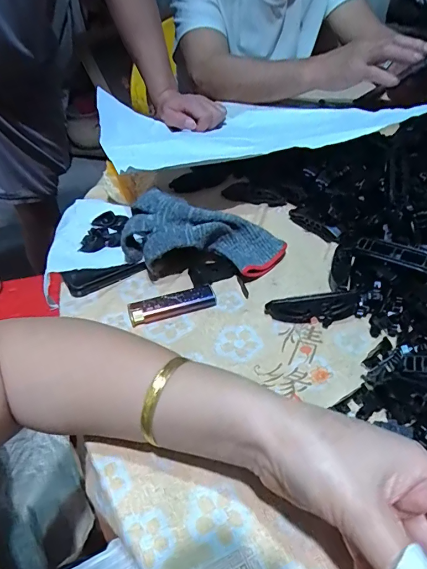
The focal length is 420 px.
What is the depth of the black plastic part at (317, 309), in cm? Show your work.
Edge pixels: (264, 312), (359, 299)
Actual size ≈ 8.5 cm
Apparent size = √((359 - 264)² + (312 - 299)²) = 96 px
Distance from the camera = focal length × actual size / apparent size = 420 × 8.5 / 96 = 37.2 cm
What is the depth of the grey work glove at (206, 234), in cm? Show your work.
Edge pixels: (126, 222), (270, 270)
Actual size ≈ 15.2 cm
Apparent size = √((270 - 126)² + (270 - 222)²) = 152 px
Distance from the camera = focal length × actual size / apparent size = 420 × 15.2 / 152 = 42.0 cm
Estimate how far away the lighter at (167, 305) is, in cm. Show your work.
Edge pixels: (128, 315), (214, 294)
Actual size ≈ 8.1 cm
Apparent size = √((214 - 128)² + (315 - 294)²) = 89 px
Distance from the camera = focal length × actual size / apparent size = 420 × 8.1 / 89 = 38.2 cm
